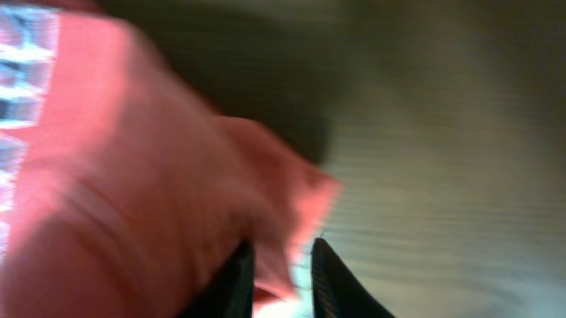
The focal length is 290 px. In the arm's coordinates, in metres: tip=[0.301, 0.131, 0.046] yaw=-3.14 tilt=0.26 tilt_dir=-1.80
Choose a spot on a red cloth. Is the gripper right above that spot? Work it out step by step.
Red cloth: at (156, 180)
Spot straight below the gripper: (274, 207)
Error right in the picture: about -0.059 m
Error up in the picture: about 0.014 m
Picture right, in the arm's axes = (cos(yaw), sin(yaw)) = (cos(-3.14), sin(-3.14)) = (-1.000, -0.002)
Picture up, in the arm's axes = (-sin(yaw), cos(yaw)) = (0.002, -1.000)
Move = error right * picture right + error up * picture up = -0.059 * (-1.000, -0.002) + 0.014 * (0.002, -1.000) = (0.059, -0.014) m
New position = tip + move = (0.301, 0.131) + (0.059, -0.014) = (0.360, 0.117) m
Length of the move = sqrt(0.059^2 + (-0.014)^2) = 0.061 m
Lined up (within 0.02 m)? 0.061 >= 0.02, so no
